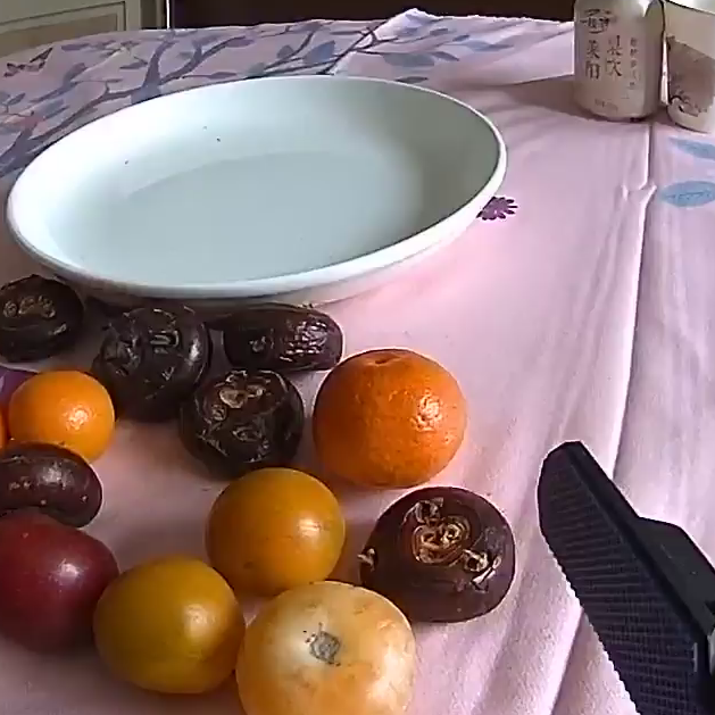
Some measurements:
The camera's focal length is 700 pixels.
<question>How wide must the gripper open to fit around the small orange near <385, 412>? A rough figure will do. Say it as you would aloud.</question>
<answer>five centimetres</answer>
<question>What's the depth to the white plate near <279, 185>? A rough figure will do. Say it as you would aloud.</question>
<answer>thirty-nine centimetres</answer>
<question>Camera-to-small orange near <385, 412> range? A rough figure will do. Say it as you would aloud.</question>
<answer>nineteen centimetres</answer>
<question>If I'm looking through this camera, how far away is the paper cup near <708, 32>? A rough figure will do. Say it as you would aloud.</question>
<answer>thirty-five centimetres</answer>
